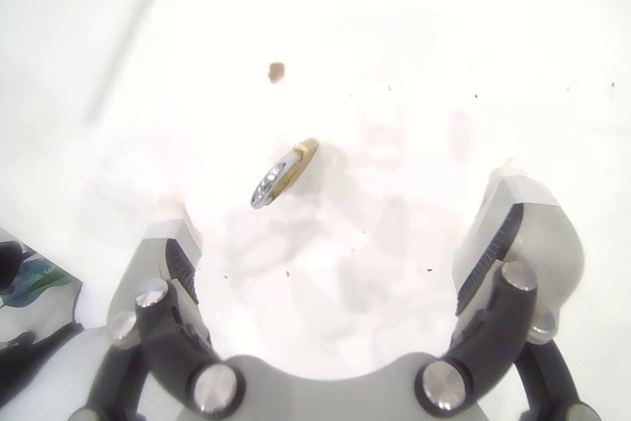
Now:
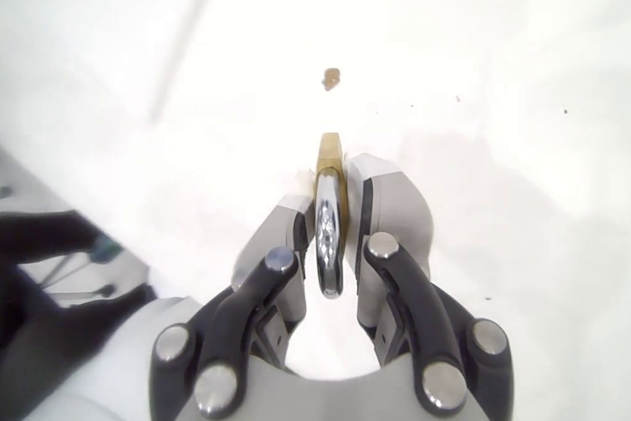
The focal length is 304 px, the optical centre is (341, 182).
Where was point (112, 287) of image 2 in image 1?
[30, 334]
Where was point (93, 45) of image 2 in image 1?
[25, 43]
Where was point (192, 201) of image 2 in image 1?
[133, 203]
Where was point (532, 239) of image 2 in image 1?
[463, 210]
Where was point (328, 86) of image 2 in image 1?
[273, 79]
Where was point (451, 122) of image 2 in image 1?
[387, 109]
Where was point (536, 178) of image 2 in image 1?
[461, 154]
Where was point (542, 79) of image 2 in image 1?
[458, 69]
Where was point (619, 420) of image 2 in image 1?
hidden
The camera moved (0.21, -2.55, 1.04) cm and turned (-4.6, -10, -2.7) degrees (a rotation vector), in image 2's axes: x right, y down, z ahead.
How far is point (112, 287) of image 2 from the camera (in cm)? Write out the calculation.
Match in image 1: (30, 334)
Lens distortion: too large to triangulate
Depth ≈ 126.2 cm
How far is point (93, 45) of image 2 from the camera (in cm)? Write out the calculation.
Match in image 1: (25, 43)
Lens distortion: too large to triangulate
Depth ≈ 23.2 cm
